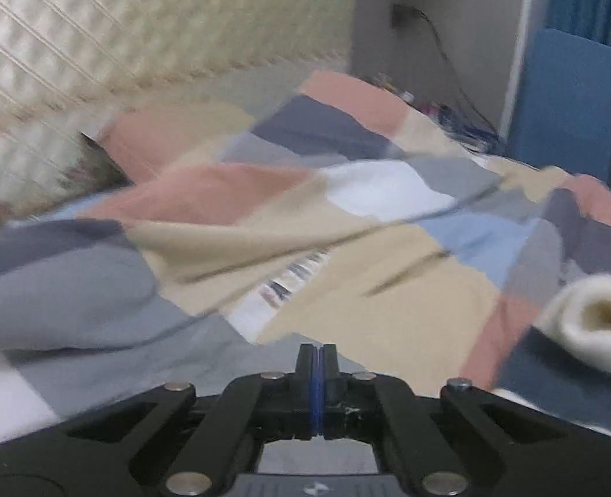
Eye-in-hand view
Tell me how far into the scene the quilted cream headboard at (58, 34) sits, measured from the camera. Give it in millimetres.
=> 497 mm
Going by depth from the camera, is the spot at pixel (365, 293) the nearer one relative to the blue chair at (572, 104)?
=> Yes
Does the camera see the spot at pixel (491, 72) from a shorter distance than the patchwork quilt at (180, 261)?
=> No
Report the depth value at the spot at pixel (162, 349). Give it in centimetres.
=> 33.3 cm
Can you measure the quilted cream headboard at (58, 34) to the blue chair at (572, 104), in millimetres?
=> 1399 mm
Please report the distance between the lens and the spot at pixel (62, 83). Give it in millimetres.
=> 537 mm
